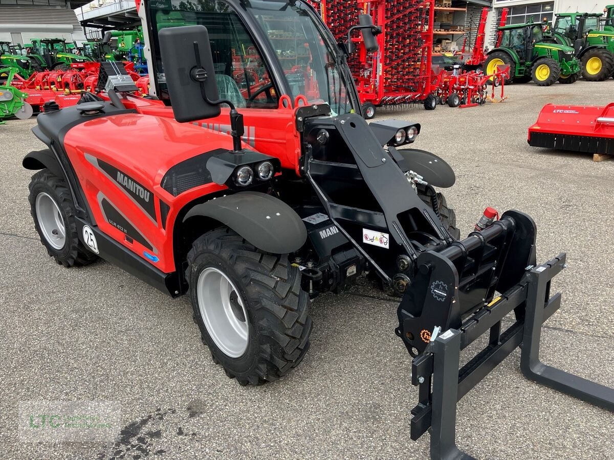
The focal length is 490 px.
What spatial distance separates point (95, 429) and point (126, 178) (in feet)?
4.89

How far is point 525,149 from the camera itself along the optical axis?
8.45 meters

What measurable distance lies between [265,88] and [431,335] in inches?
70.4

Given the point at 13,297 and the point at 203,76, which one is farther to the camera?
the point at 13,297

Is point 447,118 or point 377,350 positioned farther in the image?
point 447,118

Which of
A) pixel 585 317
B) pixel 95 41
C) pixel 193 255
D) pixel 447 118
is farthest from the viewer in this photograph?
pixel 95 41

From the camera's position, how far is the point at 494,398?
8.43 ft

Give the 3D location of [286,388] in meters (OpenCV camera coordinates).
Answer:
(-0.11, 0.87, 2.72)

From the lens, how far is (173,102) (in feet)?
7.56

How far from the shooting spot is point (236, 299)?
2807mm

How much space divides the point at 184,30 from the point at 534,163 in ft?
21.7

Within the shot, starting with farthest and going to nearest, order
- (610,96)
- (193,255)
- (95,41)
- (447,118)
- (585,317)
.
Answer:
(95,41) → (610,96) → (447,118) → (585,317) → (193,255)

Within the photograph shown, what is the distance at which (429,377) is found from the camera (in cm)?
207

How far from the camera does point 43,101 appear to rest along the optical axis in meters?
13.9

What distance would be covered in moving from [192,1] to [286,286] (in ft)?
6.71

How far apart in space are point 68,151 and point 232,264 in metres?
1.99

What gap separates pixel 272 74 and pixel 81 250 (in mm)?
2291

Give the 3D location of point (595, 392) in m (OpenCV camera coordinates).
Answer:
(1.47, 0.83, 2.53)

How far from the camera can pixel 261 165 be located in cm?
269

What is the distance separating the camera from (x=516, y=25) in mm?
19609

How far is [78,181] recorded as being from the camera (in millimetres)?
3760

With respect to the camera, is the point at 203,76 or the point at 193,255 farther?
the point at 193,255

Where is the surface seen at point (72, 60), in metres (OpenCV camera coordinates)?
(-10.35, -7.52, 21.83)
